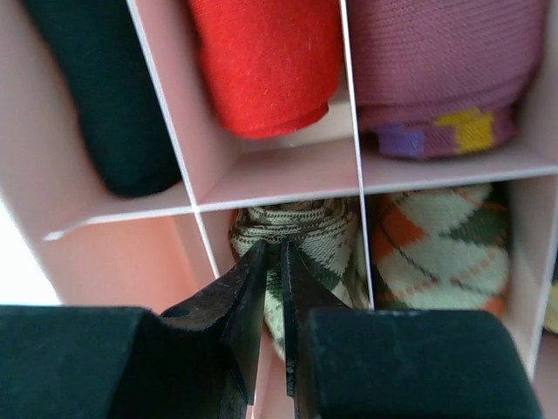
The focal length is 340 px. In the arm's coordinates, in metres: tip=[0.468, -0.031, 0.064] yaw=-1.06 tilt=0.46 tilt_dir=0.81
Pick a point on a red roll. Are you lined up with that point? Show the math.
Red roll: pixel (272, 52)
Spot straight below the gripper: (273, 250)
Error right in the image ~ 0.001 m
Error up in the image ~ 0.079 m
Image right, in the arm's axes = (cos(yaw), sin(yaw)) = (cos(-1.06), sin(-1.06)) = (0.489, -0.872)
Image up, in the arm's axes = (-sin(yaw), cos(yaw)) = (0.872, 0.489)
Move = error right * image right + error up * image up = 0.001 * (0.489, -0.872) + 0.079 * (0.872, 0.489) = (0.069, 0.038) m
Target = tip + move = (0.468, -0.031) + (0.069, 0.038) = (0.537, 0.007) m
Length of the move = sqrt(0.069**2 + 0.038**2) = 0.079 m
Lined up (within 0.02 m)? 0.079 >= 0.02, so no
